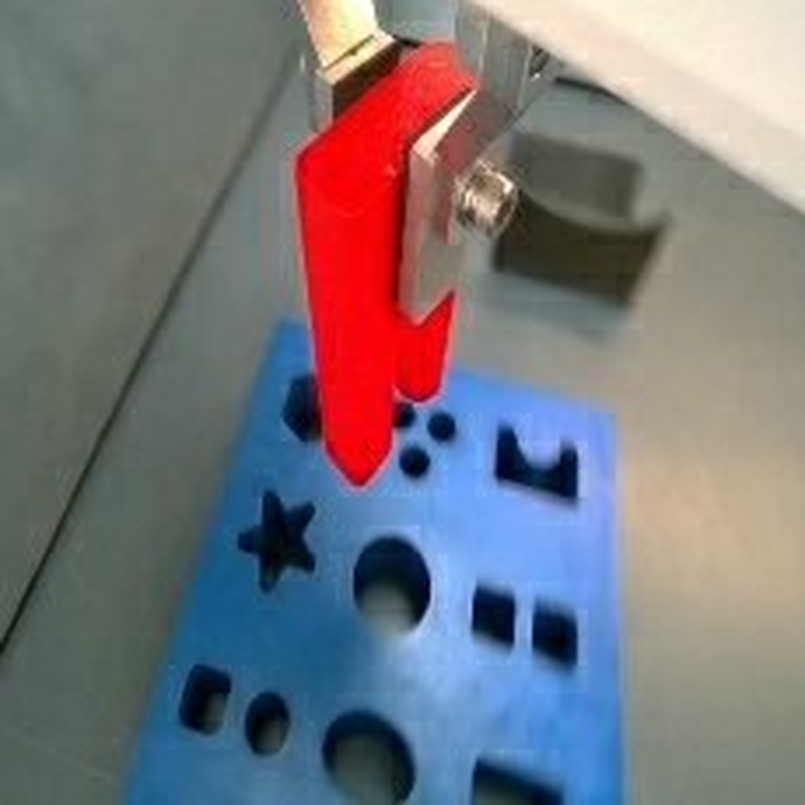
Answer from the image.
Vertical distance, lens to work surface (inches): 13.6
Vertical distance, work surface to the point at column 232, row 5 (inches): 2.6
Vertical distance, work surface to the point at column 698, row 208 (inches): 0.0
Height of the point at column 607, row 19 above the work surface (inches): 12.1
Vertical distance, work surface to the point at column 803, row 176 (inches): 12.0
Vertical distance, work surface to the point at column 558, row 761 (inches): 2.0
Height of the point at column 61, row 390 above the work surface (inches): 1.4
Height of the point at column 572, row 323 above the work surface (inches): 0.0
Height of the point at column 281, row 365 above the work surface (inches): 2.0
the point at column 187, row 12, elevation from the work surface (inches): 3.4
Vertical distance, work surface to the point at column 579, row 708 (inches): 2.0
